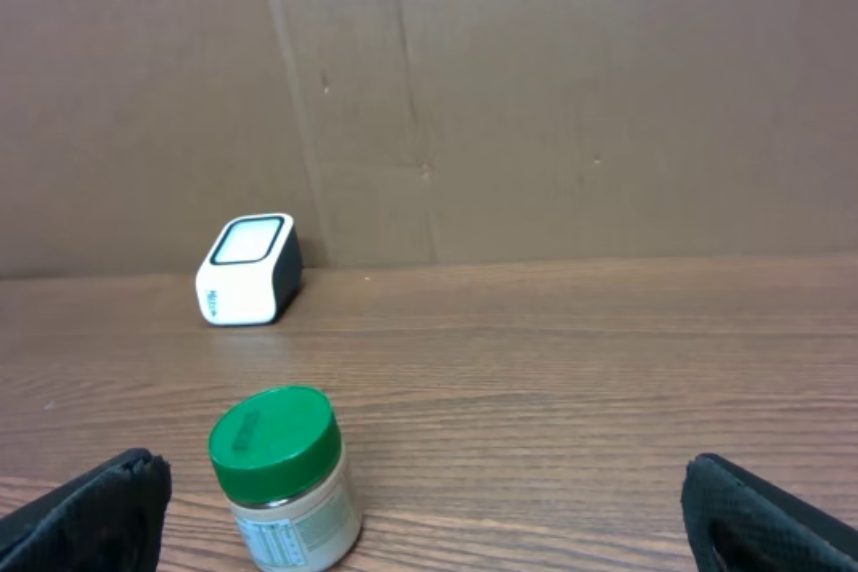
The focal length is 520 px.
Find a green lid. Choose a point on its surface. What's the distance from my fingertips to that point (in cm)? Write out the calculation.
Where the fingertips would meet: at (434, 478), depth: about 9.5 cm
Green lid: at (273, 441), depth: about 26.3 cm
Ahead = object depth - fingertip depth = 26.3 - 9.5 = 16.8 cm
Right of the fingertips: about -8.2 cm
Down from the fingertips: about 4.3 cm
Total distance = sqrt(ahead^2 + right^2 + down^2) = sqrt(16.8^2 + (-8.2)^2 + 4.3^2) = 19.2 cm
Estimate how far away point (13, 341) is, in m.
0.616
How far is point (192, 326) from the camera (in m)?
0.588
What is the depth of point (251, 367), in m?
0.492
